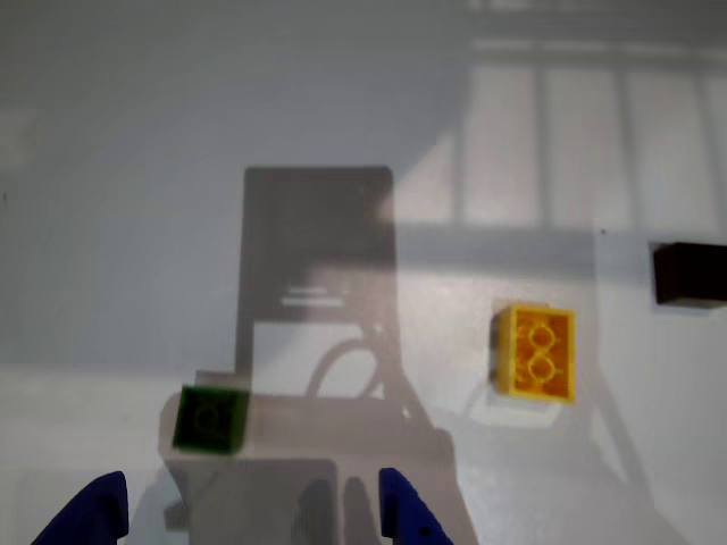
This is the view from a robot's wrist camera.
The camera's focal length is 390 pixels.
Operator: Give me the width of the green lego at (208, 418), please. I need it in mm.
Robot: 19 mm.
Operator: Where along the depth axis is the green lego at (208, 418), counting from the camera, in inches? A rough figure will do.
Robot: 5 in.
